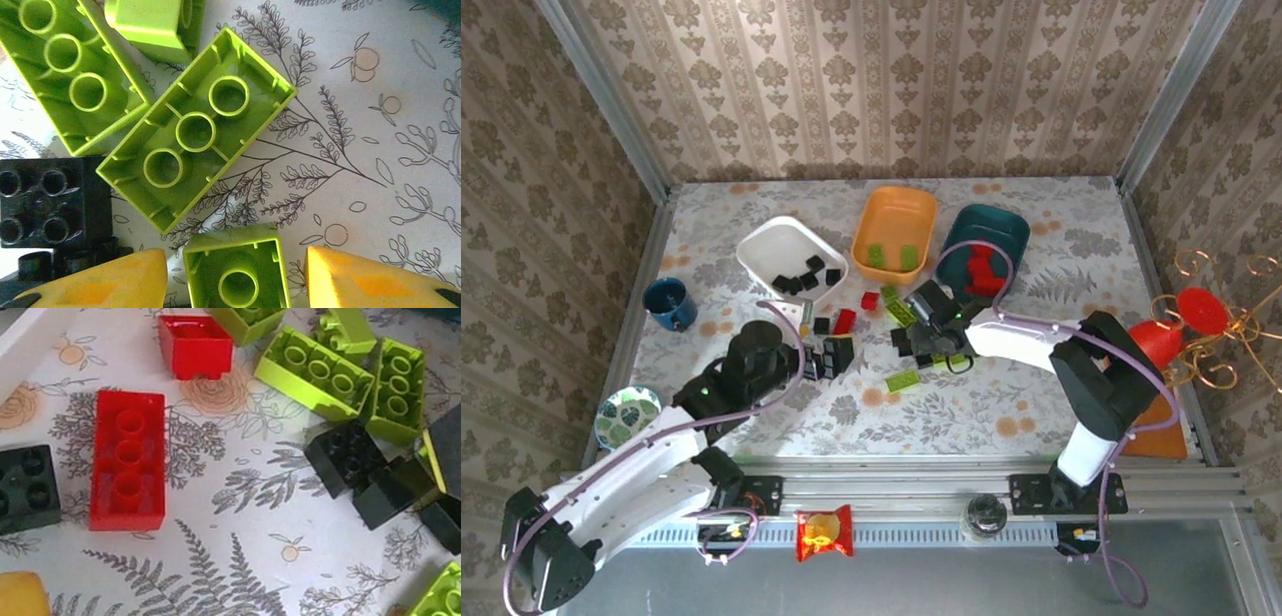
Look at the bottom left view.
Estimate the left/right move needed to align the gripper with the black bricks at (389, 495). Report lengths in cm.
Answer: right by 4 centimetres
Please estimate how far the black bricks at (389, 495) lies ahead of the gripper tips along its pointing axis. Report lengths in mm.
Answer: 161 millimetres
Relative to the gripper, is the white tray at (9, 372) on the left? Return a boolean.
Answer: true
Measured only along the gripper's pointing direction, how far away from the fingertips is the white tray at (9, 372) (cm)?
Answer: 15 centimetres
